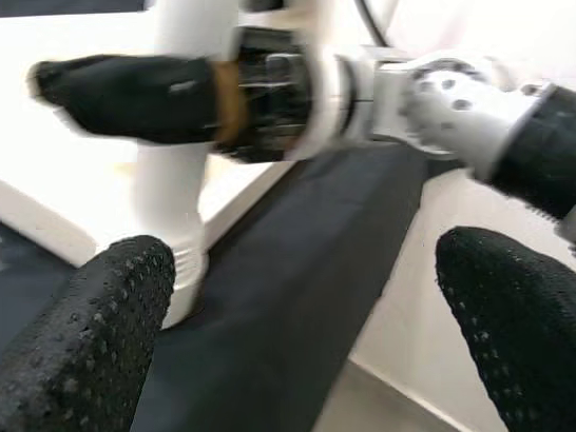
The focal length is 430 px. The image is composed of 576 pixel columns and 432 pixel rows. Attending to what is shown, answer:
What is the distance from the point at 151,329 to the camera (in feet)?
0.272

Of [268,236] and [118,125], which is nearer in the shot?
[118,125]

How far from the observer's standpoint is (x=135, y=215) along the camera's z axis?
0.214 metres

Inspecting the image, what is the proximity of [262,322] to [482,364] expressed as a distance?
173mm

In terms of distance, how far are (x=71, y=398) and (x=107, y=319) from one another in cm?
1.3

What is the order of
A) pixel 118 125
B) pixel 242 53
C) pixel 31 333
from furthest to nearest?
pixel 242 53
pixel 118 125
pixel 31 333

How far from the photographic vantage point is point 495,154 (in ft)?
0.650

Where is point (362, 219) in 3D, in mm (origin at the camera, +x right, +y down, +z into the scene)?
(64, 3, 371)

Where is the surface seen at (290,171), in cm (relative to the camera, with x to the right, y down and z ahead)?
(0.2, -4.2, 40.1)

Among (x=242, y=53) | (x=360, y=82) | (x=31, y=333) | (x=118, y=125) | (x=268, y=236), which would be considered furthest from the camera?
(x=268, y=236)

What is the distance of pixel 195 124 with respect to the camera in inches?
6.41

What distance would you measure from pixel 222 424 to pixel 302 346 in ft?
0.232

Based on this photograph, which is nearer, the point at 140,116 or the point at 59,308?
the point at 59,308

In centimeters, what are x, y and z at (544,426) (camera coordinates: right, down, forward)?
(4.0, 3.3, 6.8)

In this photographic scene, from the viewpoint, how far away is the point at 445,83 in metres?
0.211

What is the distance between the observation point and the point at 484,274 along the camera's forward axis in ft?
0.278

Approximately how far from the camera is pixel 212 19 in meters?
0.163

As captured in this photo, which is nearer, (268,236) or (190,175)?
(190,175)

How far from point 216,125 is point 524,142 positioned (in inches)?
5.29

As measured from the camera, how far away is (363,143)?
0.250 metres

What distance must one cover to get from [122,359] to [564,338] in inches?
2.73

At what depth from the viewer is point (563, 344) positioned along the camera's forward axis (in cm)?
6.5
